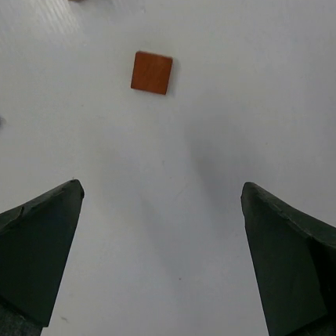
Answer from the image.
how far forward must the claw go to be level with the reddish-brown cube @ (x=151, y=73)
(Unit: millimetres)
About 125 millimetres.
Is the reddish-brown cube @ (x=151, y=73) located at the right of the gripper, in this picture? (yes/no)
no
